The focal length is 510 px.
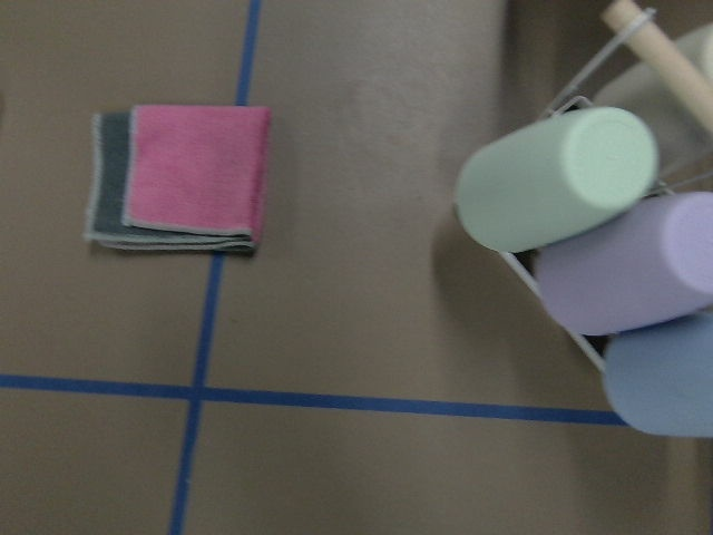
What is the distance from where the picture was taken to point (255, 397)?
0.388 meters

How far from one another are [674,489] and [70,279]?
48.8cm

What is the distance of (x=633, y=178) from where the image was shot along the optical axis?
248 millimetres

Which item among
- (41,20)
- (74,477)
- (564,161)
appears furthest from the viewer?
(41,20)

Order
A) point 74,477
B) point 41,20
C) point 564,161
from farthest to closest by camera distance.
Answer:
point 41,20 > point 74,477 > point 564,161

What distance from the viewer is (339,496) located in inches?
15.04

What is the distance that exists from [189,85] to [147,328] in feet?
0.643

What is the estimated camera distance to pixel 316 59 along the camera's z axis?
417 mm

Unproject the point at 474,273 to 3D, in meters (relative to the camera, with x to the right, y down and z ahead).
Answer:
(0.091, 0.006, 0.400)

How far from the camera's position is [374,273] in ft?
1.307

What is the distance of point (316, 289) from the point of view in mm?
396

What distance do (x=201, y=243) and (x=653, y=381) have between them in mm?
315

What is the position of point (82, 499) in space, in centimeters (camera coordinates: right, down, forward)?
(-20.2, 17.3, 37.7)

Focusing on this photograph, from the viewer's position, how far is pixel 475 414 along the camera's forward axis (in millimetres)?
390

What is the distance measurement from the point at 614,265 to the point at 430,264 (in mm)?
156

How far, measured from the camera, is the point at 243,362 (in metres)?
0.389

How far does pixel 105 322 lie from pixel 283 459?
0.170 meters

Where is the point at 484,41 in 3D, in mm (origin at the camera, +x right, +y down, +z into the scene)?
(104, -183, 421)

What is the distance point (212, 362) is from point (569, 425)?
0.276 meters

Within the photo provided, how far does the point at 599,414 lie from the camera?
393mm

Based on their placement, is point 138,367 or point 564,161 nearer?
point 564,161

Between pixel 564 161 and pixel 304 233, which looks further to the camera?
pixel 304 233

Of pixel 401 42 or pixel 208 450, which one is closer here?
pixel 208 450
